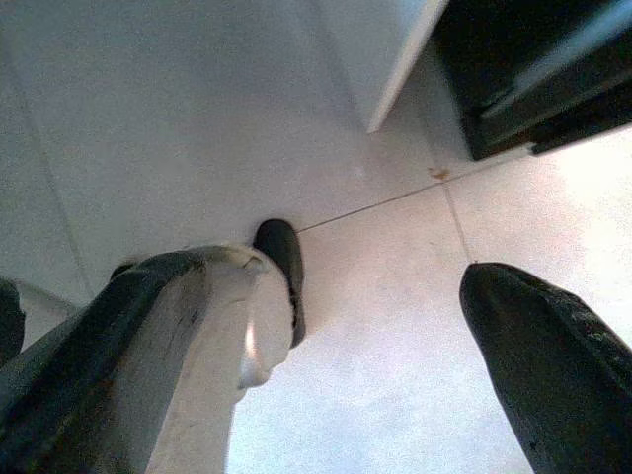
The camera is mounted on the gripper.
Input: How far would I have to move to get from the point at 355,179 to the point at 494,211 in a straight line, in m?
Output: about 0.210 m
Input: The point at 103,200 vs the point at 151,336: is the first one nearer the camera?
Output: no
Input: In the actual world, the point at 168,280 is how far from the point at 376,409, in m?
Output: about 0.593 m
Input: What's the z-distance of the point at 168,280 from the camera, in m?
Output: about 0.077 m
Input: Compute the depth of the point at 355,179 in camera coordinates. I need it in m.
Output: about 0.590 m
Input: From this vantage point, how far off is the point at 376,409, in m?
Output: about 0.599 m
